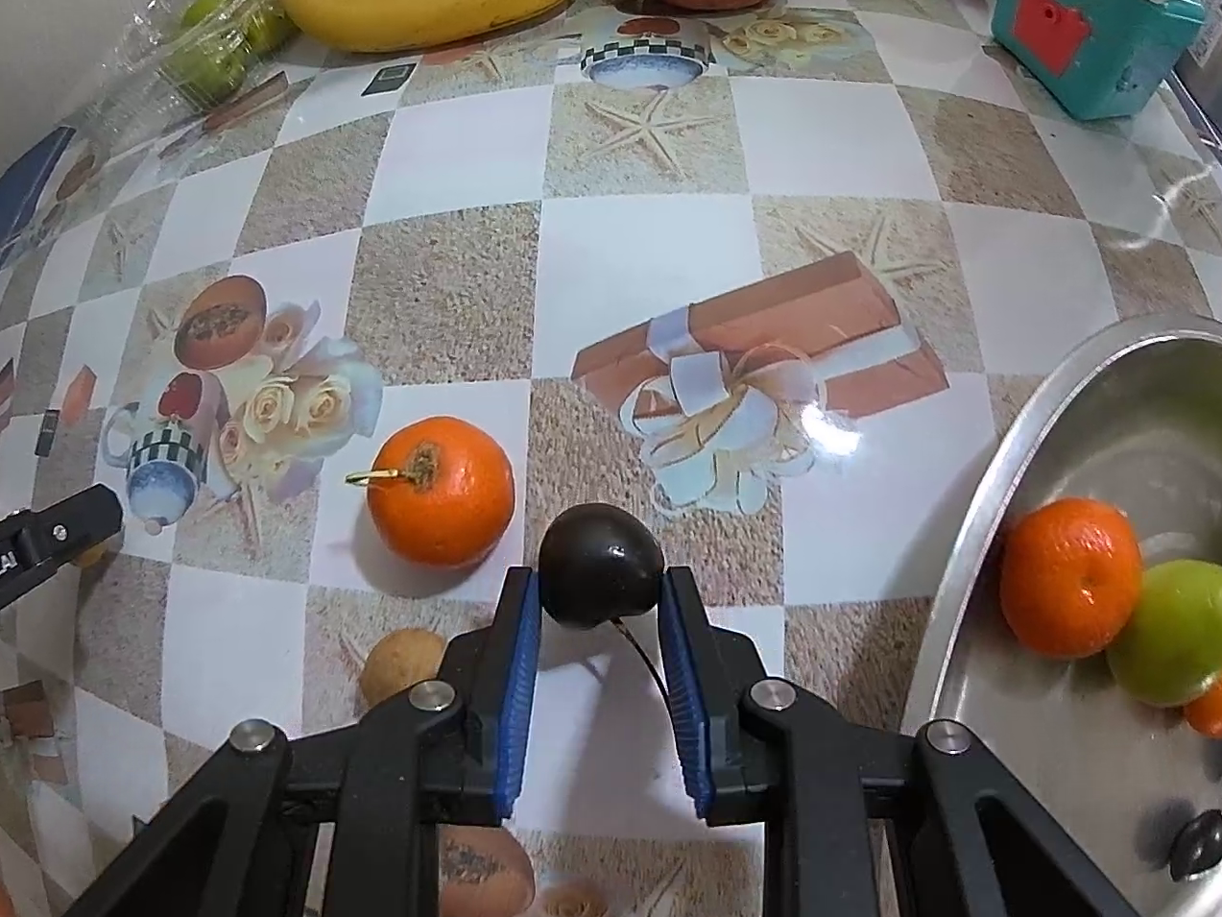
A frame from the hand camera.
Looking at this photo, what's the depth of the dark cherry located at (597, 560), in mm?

113

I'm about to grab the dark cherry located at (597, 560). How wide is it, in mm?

25

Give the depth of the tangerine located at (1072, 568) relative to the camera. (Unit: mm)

95

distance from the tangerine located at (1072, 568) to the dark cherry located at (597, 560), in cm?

10.6

